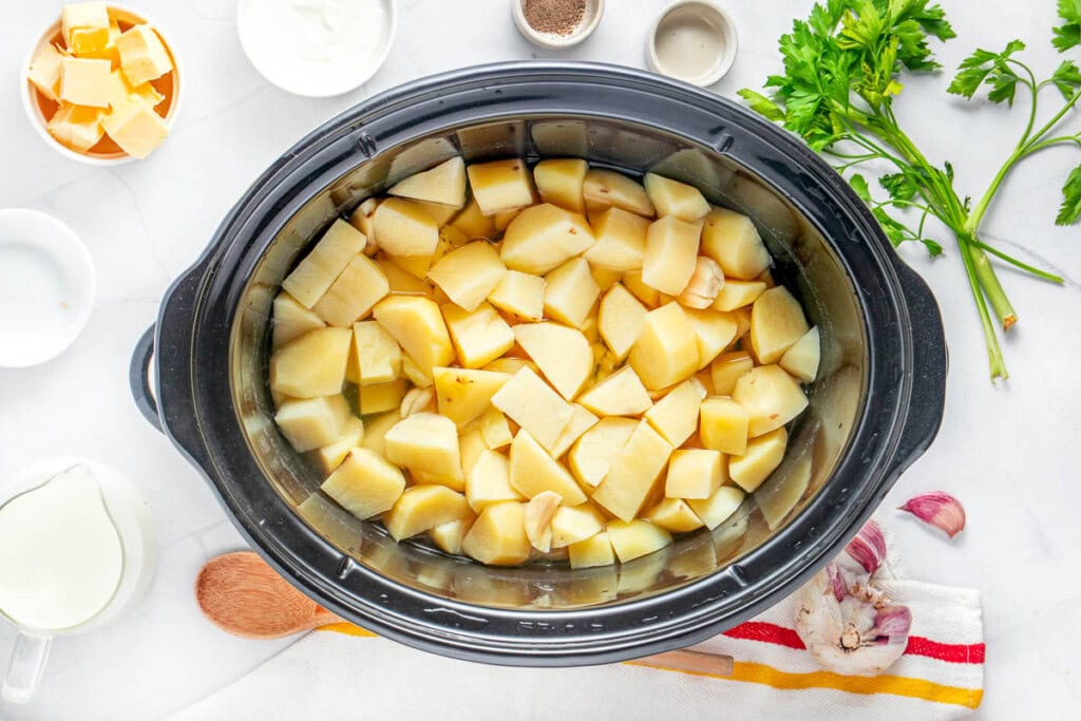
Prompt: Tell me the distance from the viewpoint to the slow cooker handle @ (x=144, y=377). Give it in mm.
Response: 685 millimetres, roughly.

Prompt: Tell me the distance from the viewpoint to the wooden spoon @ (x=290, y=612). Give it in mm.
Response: 770 millimetres, roughly.

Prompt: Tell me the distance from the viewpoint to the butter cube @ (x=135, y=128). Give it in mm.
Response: 727 millimetres, roughly.

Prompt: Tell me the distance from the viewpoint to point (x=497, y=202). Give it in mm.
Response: 709 millimetres, roughly.

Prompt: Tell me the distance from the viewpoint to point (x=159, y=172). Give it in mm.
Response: 761 millimetres, roughly.

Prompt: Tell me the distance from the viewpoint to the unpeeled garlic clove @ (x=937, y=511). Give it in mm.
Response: 773 millimetres, roughly.

